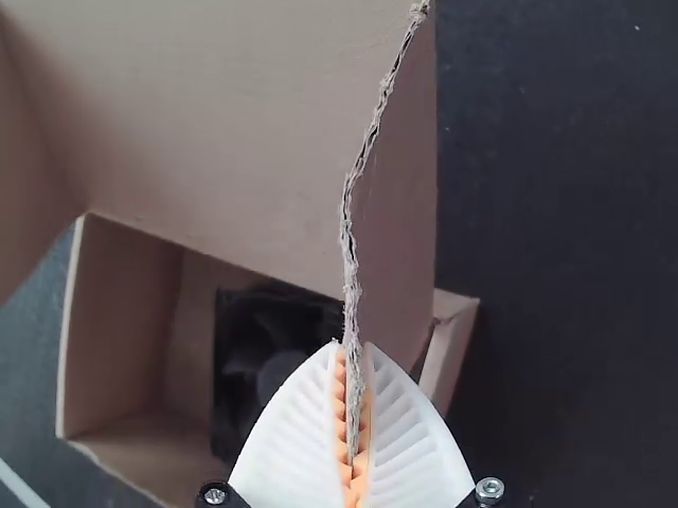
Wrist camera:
**Question:** Depth of the black cooling fan @ (265, 365) from the viewer?
**Answer:** 29.6 centimetres.

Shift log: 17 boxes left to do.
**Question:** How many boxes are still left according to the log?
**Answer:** 17 boxes

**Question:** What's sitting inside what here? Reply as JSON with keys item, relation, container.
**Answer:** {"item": "black fan", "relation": "in", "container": "cardboard box"}

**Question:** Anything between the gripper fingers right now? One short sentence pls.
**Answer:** Yes, the fingers are pinching the edge of a cardboard flap.

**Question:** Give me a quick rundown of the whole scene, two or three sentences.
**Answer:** An open brown cardboard box sits on a dark surface with a black fan inside it. A gripper with white ribbed fingers and orange inner pads is holding the edge of the box's raised lid.

